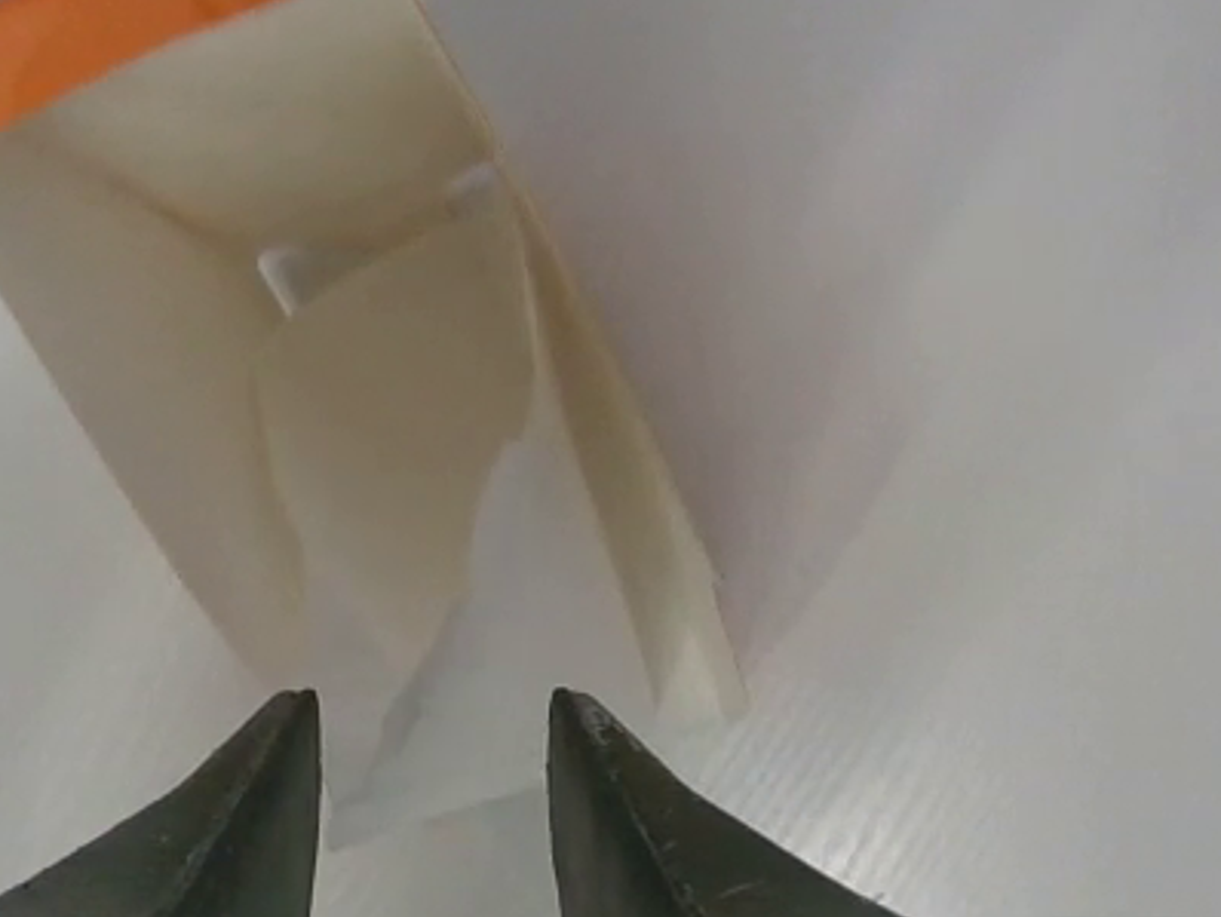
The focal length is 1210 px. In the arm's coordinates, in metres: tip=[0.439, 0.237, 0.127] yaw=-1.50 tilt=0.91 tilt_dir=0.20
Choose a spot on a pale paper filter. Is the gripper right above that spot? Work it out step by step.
Pale paper filter: at (440, 621)
Where the gripper would land: (516, 670)
Offset right in the image ≈ -0.014 m
Offset up in the image ≈ 0.010 m
Image right, in the arm's axes = (cos(yaw), sin(yaw)) = (cos(-1.50), sin(-1.50)) = (0.071, -0.997)
Image up, in the arm's axes = (-sin(yaw), cos(yaw)) = (0.997, 0.071)
Move = offset right × image right + offset up × image up = -0.014 × (0.071, -0.997) + 0.010 × (0.997, 0.071) = (0.009, 0.015) m
Goal = tip + move = (0.439, 0.237) + (0.009, 0.015) = (0.448, 0.252) m
Length of the move = √(0.009² + 0.015²) = 0.017 m
Lined up (within 0.02 m)? 0.017 < 0.02, so yes
